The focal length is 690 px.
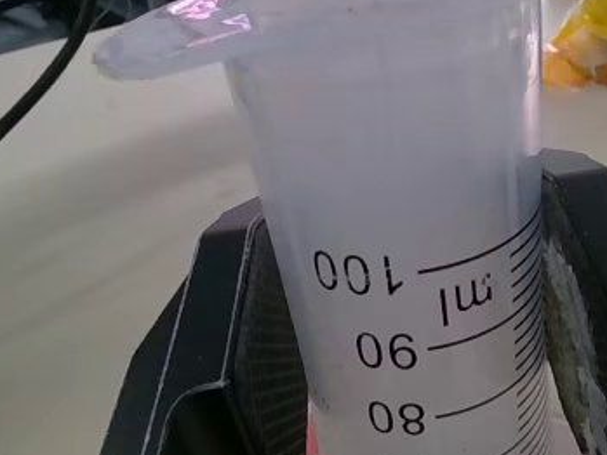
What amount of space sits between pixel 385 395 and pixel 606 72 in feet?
1.248

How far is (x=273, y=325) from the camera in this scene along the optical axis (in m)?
0.078

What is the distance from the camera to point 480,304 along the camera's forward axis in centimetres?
7.6

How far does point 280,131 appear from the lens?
0.234 feet

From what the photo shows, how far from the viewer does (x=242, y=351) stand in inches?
2.60

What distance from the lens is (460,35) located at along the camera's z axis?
6.4 centimetres

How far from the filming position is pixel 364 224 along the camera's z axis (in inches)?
2.83

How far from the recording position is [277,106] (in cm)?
7.0

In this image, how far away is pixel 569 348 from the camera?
0.247ft

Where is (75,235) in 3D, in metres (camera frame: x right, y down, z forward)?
(-0.103, 0.003, 0.318)

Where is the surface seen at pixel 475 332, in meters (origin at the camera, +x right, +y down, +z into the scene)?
(0.020, 0.012, 0.078)

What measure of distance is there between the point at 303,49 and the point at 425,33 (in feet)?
0.038

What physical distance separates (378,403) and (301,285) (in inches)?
0.70

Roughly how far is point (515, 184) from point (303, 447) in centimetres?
3.9

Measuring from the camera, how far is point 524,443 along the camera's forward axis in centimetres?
9.0

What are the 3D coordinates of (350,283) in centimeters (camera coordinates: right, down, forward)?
(0.5, 0.6, 7.6)
